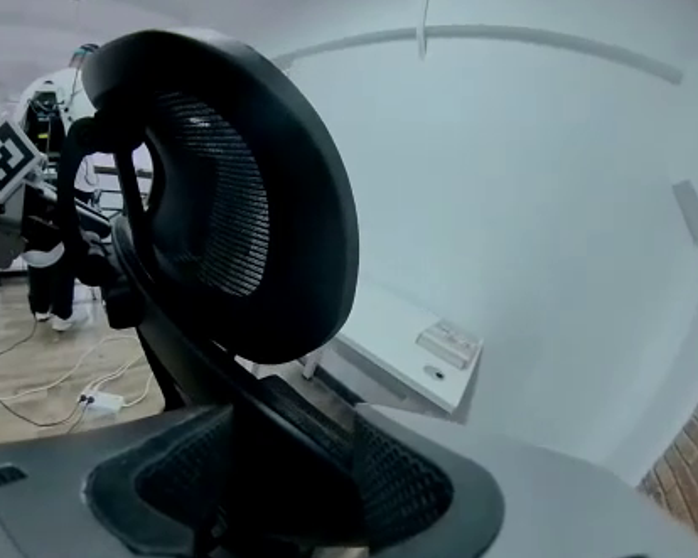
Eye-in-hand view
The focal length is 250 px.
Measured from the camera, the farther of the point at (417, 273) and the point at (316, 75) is the point at (316, 75).
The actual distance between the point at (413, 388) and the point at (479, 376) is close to 671 millimeters.
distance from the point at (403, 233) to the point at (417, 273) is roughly 214 millimeters
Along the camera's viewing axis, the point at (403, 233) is 1305 millimeters out.
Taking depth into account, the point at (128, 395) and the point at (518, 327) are 1893 millimeters apart.
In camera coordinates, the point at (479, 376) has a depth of 1134 millimeters.
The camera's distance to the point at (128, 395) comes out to 931 millimeters.
